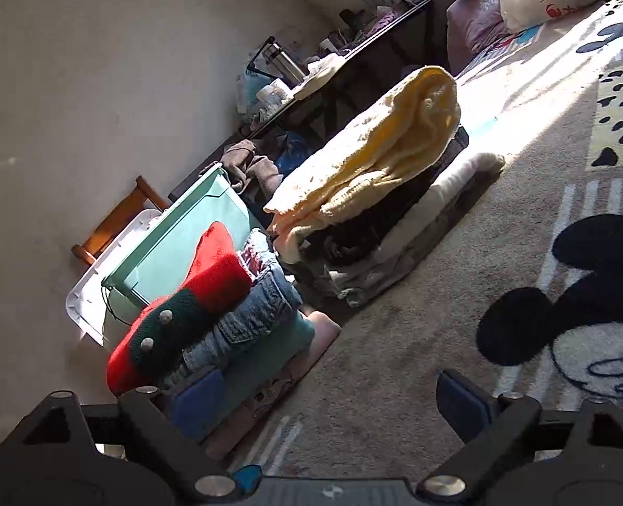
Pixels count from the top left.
<question>how far is it the yellow knit garment at <387, 157> to pixel <450, 191>
Measure in inches.</question>
<answer>3.0 inches</answer>
<question>how far is it pixel <600, 125> to pixel <537, 84>
Measure in inches.</question>
<answer>9.5 inches</answer>
<question>how far is it pixel <141, 436> to pixel <10, 260>
Measure in inches.</question>
<answer>63.6 inches</answer>
<question>how far is it pixel <310, 129> to pixel <308, 464>
Measure in inches.</question>
<answer>49.6 inches</answer>
<question>Pixel <308, 464> or pixel <310, 129>: which one is nearer the camera?</question>
<answer>Pixel <308, 464></answer>
<question>Estimate the camera's range to the yellow knit garment at <387, 157>. Measure in inches.</question>
<answer>15.9 inches</answer>
<question>Depth estimate for pixel <600, 125>, please. Measure in inches.</question>
<answer>13.1 inches</answer>
